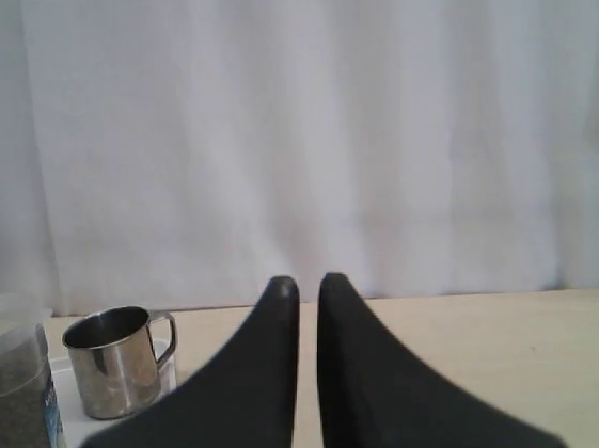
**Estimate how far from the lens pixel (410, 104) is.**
69.7 cm

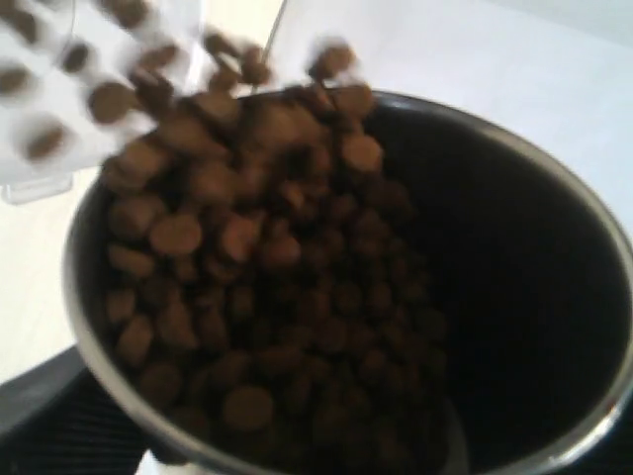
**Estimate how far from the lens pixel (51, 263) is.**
34.8 cm

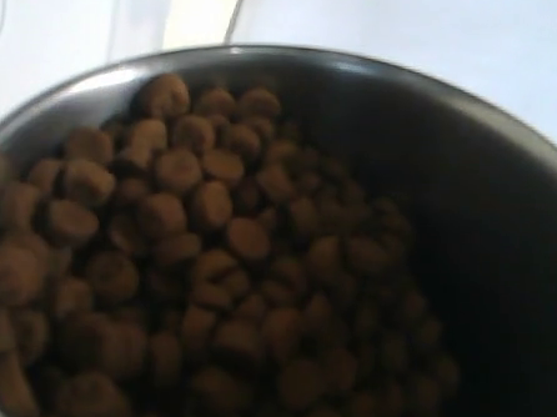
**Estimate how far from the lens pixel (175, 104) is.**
11.0 cm

